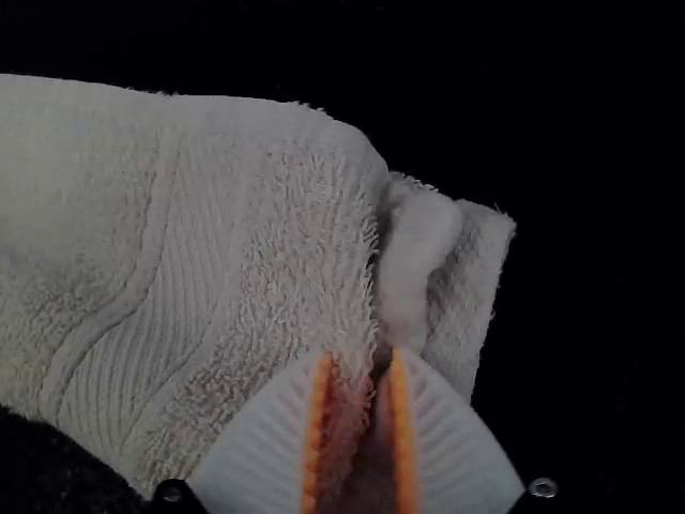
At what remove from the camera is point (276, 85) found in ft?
0.54
